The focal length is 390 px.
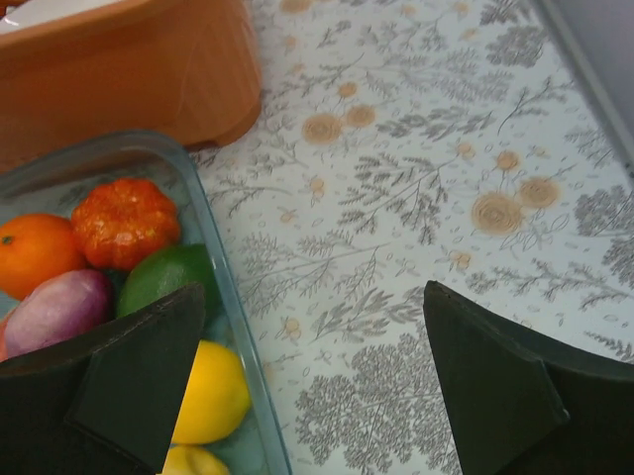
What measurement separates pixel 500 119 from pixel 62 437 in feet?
1.290

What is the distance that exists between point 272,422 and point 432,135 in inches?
11.19

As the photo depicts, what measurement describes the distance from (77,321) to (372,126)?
29.7cm

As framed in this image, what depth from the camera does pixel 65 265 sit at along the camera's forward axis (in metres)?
0.304

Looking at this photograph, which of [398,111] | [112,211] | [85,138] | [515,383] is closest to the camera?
[515,383]

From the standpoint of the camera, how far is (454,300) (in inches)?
4.76

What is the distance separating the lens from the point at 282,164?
376mm

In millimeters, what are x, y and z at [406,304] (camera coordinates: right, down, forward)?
(69, 49, 303)

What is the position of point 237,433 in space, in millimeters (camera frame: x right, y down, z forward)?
(-58, 140, 282)

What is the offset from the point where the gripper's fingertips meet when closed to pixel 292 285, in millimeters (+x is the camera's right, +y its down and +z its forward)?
(-19, 17, 174)

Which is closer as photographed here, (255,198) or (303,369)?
(303,369)

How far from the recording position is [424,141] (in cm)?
36.3

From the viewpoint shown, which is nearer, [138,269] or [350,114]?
[138,269]

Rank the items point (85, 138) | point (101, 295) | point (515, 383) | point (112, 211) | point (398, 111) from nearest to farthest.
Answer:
point (515, 383), point (101, 295), point (112, 211), point (85, 138), point (398, 111)

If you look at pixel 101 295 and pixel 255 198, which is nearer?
pixel 101 295

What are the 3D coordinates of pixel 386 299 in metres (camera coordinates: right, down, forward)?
(0.055, 0.045, 0.307)

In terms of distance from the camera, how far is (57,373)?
66 millimetres

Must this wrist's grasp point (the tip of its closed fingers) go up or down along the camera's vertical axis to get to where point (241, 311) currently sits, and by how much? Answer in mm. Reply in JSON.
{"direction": "down", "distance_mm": 23}

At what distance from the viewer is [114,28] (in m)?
0.245

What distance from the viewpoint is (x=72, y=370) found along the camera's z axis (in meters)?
0.071

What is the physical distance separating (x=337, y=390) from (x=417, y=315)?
8.3cm

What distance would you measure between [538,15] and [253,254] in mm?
392

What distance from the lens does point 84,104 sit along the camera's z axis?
301 millimetres

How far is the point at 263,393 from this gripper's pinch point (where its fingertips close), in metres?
0.098

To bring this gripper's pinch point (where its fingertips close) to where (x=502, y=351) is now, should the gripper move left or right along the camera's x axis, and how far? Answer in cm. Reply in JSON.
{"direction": "right", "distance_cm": 4.3}

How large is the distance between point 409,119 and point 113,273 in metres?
0.313

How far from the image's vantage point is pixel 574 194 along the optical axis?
320 mm
